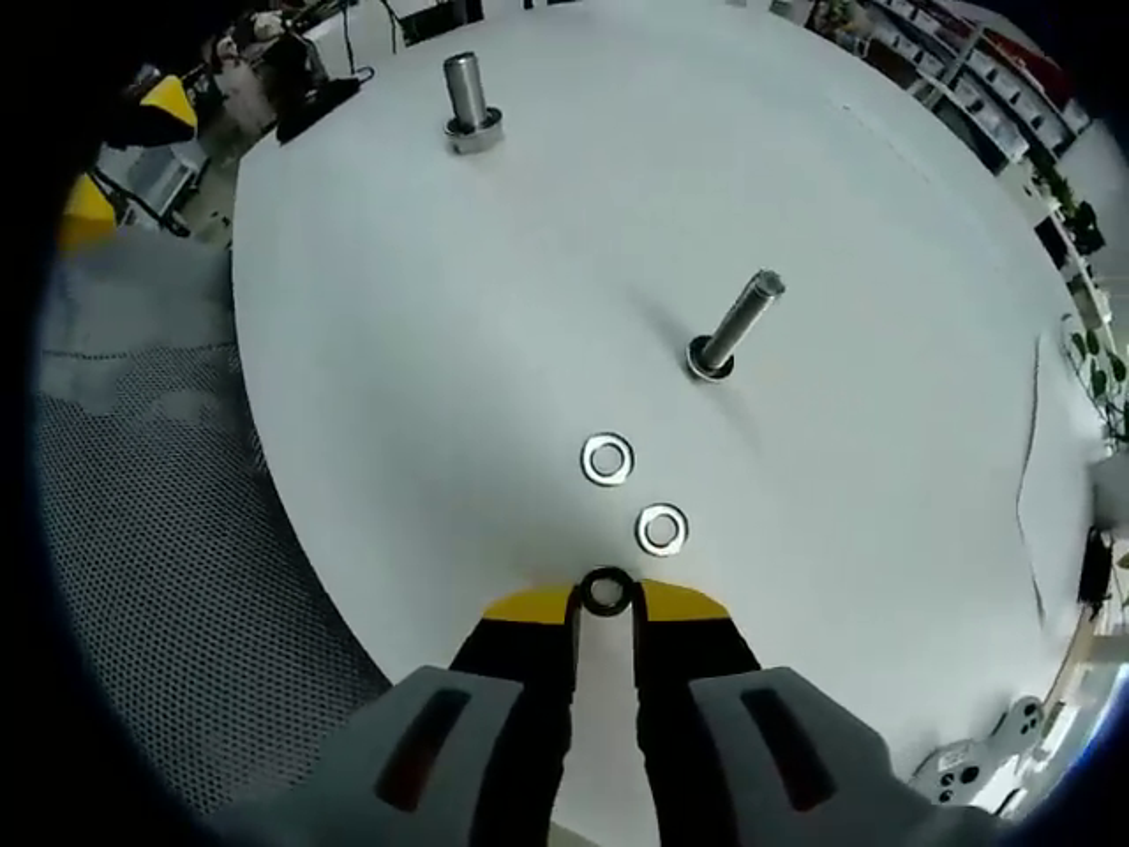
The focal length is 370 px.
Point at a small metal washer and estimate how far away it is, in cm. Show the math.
Position in the image: (660, 510)
Edge pixels: (635, 530), (687, 530)
Apparent size = 687 − 635 = 52 px
Actual size ≈ 1.9 cm
Distance = focal length × actual size ÷ apparent size = 370 × 1.9 ÷ 52 = 13.5 cm
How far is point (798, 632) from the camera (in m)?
0.12
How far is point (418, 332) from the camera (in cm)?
14.7
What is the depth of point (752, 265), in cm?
15.7
